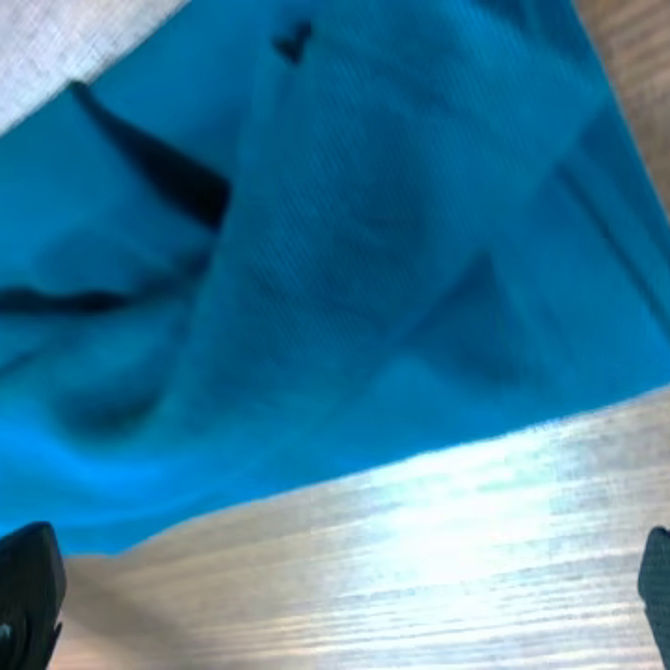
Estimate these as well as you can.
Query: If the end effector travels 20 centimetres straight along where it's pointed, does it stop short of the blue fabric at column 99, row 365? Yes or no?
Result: No
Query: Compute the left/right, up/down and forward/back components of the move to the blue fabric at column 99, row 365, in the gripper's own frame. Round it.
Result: Left 9 centimetres, down 2 centimetres, forward 10 centimetres
